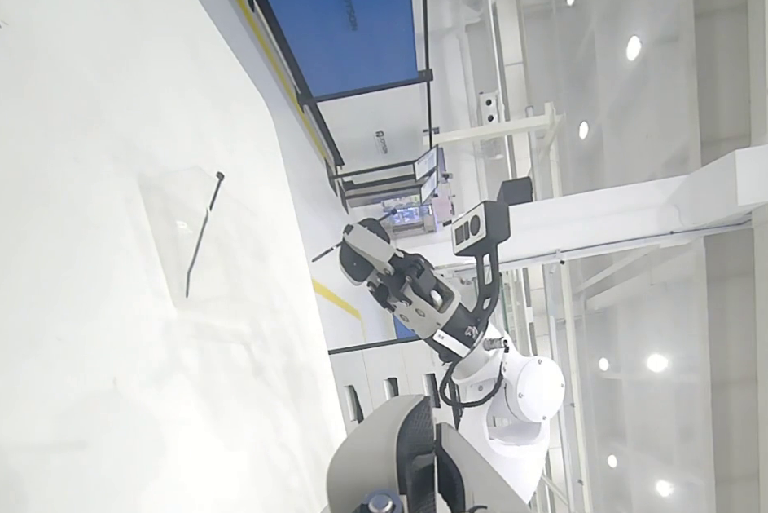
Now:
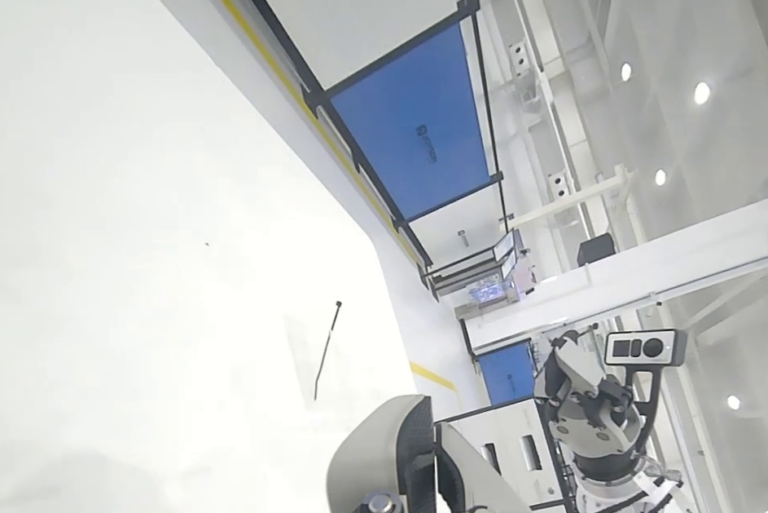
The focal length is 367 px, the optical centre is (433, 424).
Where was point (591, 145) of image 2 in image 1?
[526, 72]
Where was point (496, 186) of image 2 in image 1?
[423, 87]
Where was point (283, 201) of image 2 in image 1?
[148, 15]
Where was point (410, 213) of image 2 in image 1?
[320, 91]
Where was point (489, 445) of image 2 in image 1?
[392, 380]
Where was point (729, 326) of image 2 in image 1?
[610, 293]
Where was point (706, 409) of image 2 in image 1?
[582, 368]
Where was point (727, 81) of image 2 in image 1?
[656, 43]
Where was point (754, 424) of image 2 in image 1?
[614, 384]
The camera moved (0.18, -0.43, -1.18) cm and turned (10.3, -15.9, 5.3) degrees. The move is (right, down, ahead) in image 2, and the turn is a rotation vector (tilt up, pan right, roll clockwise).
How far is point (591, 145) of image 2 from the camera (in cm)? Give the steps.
Match in image 1: (526, 72)
Lens distortion: small
With the camera's turn undone = (526, 72) rotated by (-10.3, 15.9, -5.3) degrees = (592, 145)
Parallax in x = 592 - 591 = 1 px, too small to triangulate
Depth by eye ≈ 423.4 cm
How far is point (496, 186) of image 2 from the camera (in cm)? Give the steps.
Match in image 1: (423, 87)
Lens distortion: small
With the camera's turn undone = (423, 87) rotated by (-10.3, 15.9, -5.3) degrees = (496, 185)
Parallax in y = 185 - 186 = -1 px, too small to triangulate
Depth by eye ≈ 287.3 cm
